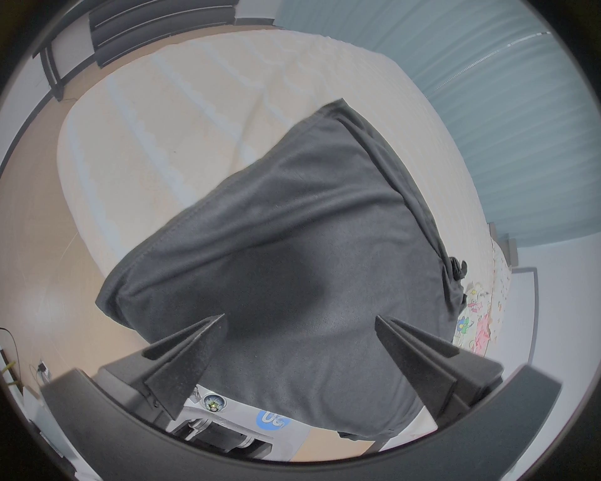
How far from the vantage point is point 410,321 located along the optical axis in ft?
0.695

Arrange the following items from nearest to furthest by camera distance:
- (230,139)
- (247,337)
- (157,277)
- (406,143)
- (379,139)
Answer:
(157,277), (247,337), (230,139), (379,139), (406,143)

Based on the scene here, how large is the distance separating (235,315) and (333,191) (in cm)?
15.6

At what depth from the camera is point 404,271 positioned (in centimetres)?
21.5

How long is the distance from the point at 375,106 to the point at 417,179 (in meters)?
0.191

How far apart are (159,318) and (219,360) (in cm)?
6.2

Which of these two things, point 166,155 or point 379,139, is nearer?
point 166,155

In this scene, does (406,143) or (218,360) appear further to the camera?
(406,143)

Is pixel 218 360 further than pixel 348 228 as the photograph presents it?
No

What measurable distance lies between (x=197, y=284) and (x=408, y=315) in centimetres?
27.9

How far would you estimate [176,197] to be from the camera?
118 mm

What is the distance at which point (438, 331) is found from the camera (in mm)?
257

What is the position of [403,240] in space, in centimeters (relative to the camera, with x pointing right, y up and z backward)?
(15.7, 0.0, -22.2)

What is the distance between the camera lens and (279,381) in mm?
128

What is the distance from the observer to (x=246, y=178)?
5.55 inches

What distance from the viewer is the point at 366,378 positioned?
0.545 feet

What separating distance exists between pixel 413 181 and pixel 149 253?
384 millimetres

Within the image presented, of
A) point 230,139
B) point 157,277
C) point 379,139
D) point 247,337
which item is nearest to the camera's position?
point 157,277

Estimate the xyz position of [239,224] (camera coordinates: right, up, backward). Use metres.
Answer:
(-0.049, 0.013, -0.127)

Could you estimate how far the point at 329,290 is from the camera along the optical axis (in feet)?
0.524

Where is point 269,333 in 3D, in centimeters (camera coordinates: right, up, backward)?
(-2.7, -8.1, -12.9)

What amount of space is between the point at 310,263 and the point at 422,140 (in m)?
0.515

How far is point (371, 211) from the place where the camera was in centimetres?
19.9
